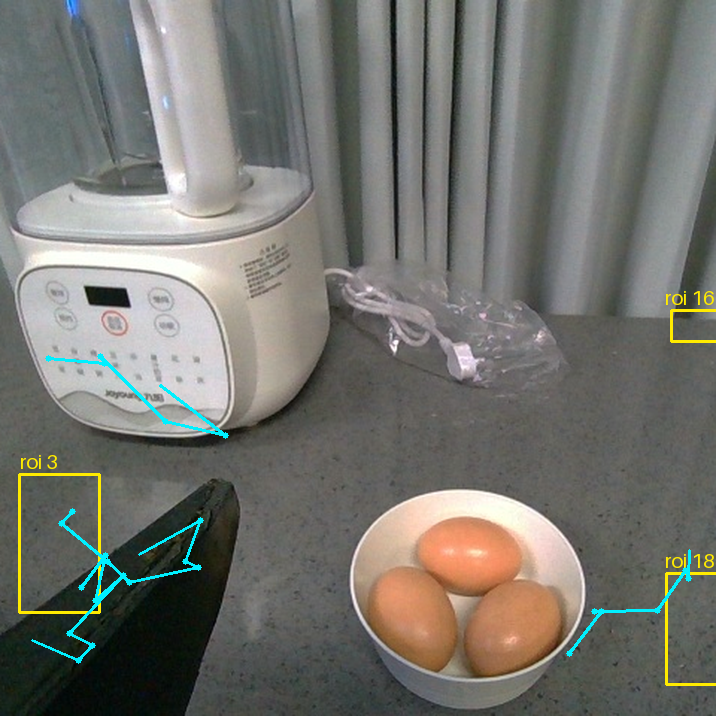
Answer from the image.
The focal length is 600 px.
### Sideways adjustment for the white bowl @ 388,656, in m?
left 0.02 meters

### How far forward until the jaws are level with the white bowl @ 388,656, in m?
about 0.09 meters

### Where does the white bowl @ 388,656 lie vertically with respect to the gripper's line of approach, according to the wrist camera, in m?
down 0.18 meters

